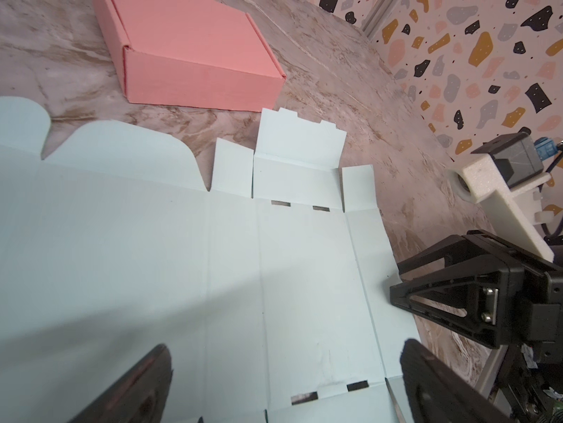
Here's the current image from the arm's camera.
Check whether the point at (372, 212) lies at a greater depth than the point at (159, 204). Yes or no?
yes
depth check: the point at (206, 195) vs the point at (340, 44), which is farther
point at (340, 44)
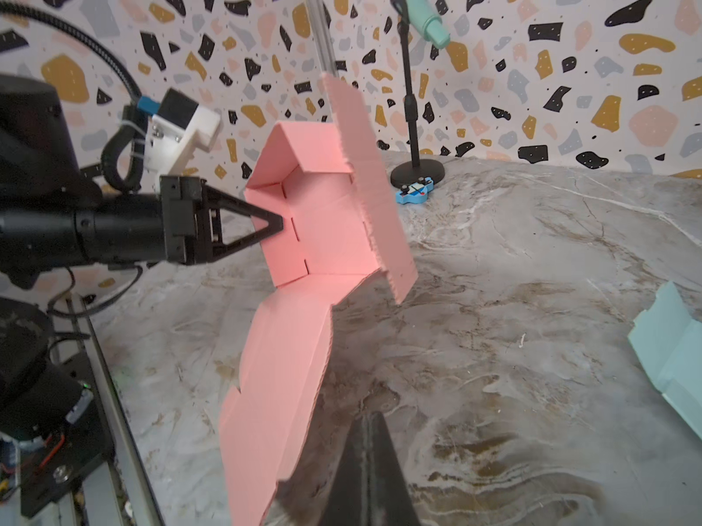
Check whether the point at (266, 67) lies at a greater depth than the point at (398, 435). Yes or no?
yes
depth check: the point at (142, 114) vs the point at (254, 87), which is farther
point at (254, 87)
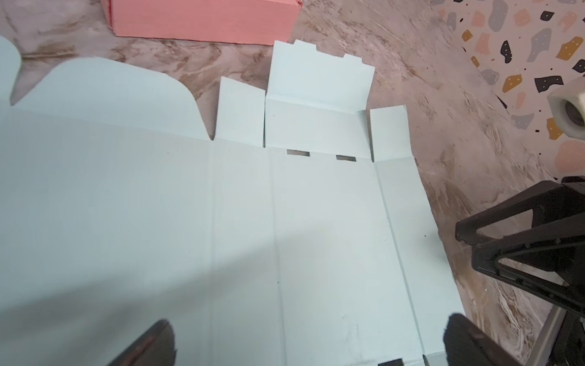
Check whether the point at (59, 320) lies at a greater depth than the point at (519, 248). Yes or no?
no
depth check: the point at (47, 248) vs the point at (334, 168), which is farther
point at (334, 168)
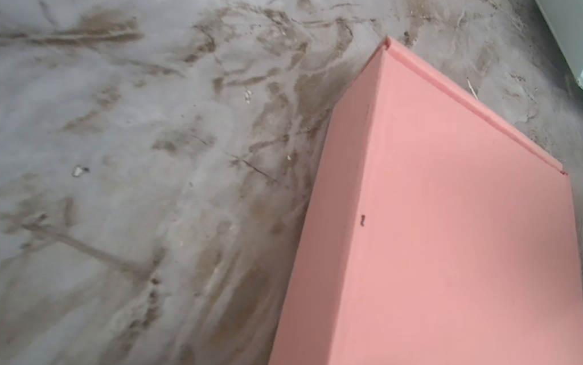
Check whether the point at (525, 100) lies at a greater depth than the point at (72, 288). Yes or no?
yes
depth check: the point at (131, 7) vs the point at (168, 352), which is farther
point at (131, 7)
